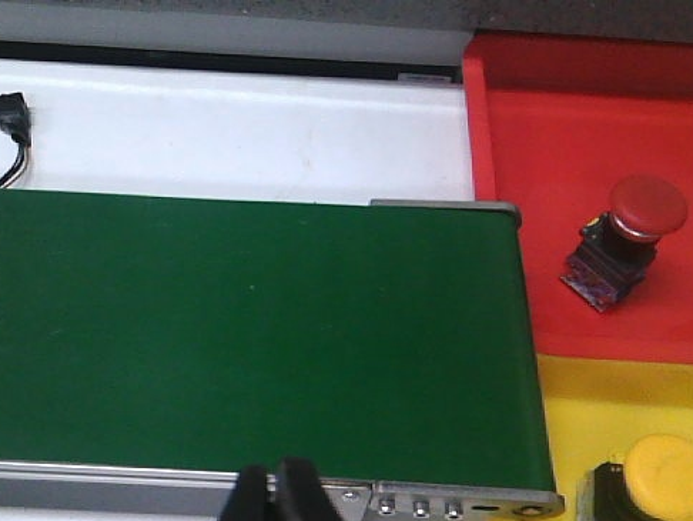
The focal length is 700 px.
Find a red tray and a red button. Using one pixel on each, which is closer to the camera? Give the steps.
Red tray: pixel (571, 114), depth ≈ 49.7 cm
Red button: pixel (648, 206), depth ≈ 35.9 cm
Comparison: 35.9 < 49.7
Closer: red button
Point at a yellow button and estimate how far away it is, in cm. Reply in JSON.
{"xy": [669, 474], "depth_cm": 28.8}
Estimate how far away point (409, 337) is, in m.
0.331
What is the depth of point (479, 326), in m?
0.335
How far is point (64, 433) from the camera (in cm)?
30.7
